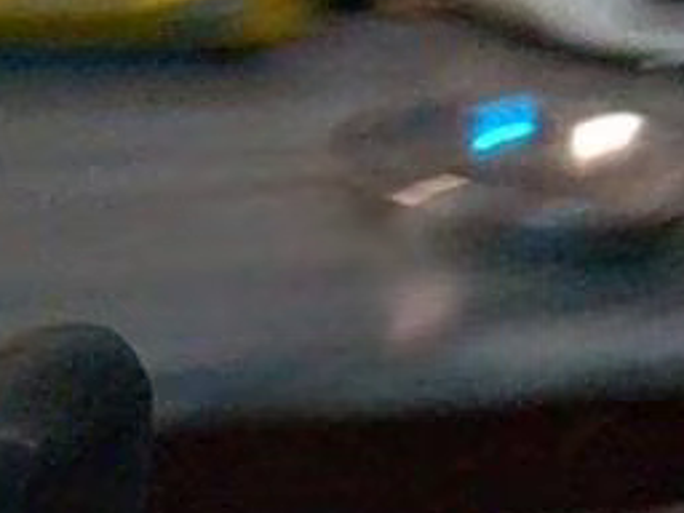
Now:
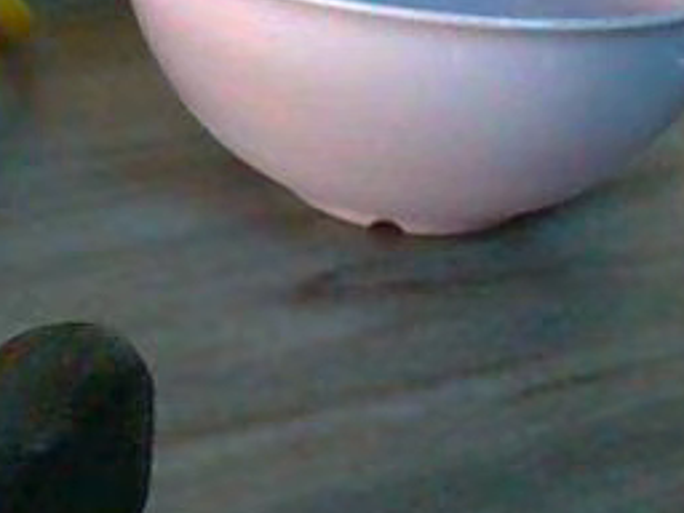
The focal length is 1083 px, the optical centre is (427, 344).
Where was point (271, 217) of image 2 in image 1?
[4, 191]
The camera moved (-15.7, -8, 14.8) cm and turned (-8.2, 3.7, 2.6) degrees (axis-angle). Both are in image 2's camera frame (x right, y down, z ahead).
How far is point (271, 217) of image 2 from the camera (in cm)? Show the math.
In image 1: (4, 191)
Lens distortion: small
Without the rotation = (4, 191) rotated by (8.2, -3.7, -2.6) degrees = (-104, 44)
Shift in x = -104 − 271 = -375 px
Pixels from centre = -104 − 427 = -531 px
Depth = (focal length × move right − pixels from centre × move ahead) ÷ shift = (1083 × (-15.7) − (-531) × 14.8) ÷ (-375) = (-17003.1 − (-7858.8)) ÷ (-375) = -9144.3 ÷ (-375) = 24.4 cm
